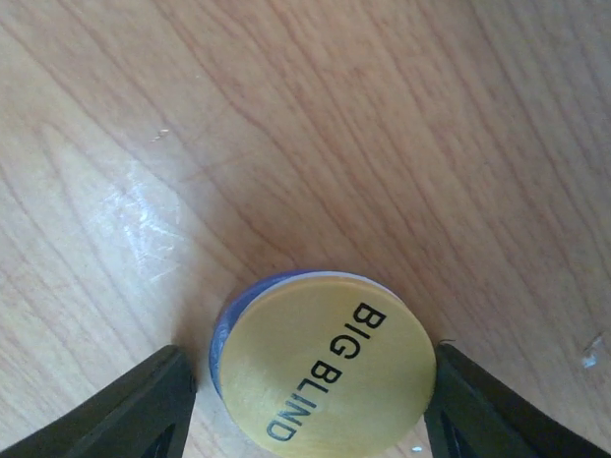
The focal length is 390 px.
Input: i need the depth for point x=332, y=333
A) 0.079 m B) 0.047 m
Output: A
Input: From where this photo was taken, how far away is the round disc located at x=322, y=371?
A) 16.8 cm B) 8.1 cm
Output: B
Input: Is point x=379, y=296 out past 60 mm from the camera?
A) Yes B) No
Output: A
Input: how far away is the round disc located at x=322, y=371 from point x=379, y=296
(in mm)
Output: 20 mm.
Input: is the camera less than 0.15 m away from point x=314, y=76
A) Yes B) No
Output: A
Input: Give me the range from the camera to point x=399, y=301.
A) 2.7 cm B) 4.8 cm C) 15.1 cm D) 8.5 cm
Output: D
